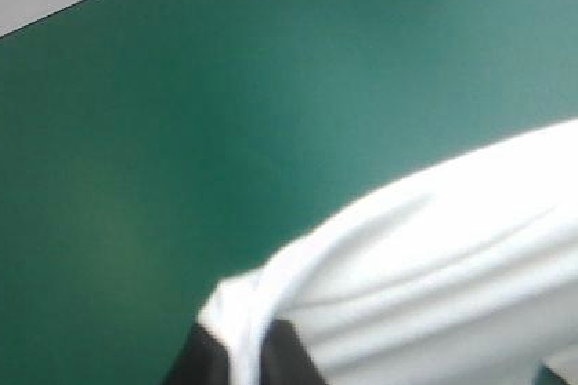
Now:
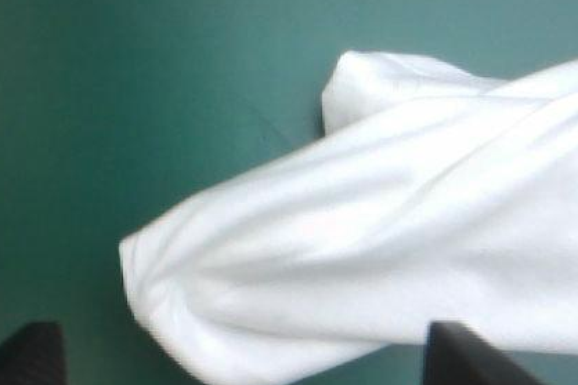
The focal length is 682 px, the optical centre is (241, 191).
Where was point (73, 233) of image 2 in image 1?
[226, 249]
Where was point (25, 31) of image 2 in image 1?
[201, 156]
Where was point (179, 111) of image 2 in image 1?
[276, 183]
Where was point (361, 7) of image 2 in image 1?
[365, 120]
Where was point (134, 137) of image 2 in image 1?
[254, 198]
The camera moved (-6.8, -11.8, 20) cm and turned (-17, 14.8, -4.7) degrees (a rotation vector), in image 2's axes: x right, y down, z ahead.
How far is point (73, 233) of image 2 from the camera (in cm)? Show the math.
Match in image 1: (226, 249)
Lens distortion: small
Without the rotation = (226, 249) rotated by (17, -14.8, 4.7) degrees = (45, 32)
Parallax in y = 32 - 233 = -201 px
Pixels from centre = 32 - 191 = -159 px
Depth = (focal length * move down - pixels from centre * move ahead) / parallax = (682 * (-11.8) - (-159) * 20) / (-201) = (-8047.6 - (-3180)) / (-201) = -4867.6 / (-201) = 24.2 cm
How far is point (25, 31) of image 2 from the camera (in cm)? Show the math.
Match in image 1: (201, 156)
Lens distortion: small
Without the rotation = (201, 156) rotated by (17, -14.8, 4.7) degrees = (20, -77)
Parallax in y = -77 - 31 = -108 px
Pixels from centre = -77 - 191 = -268 px
Depth = (focal length * move down - pixels from centre * move ahead) / parallax = (682 * (-11.8) - (-268) * 20) / (-108) = (-8047.6 - (-5360)) / (-108) = -2687.6 / (-108) = 24.9 cm
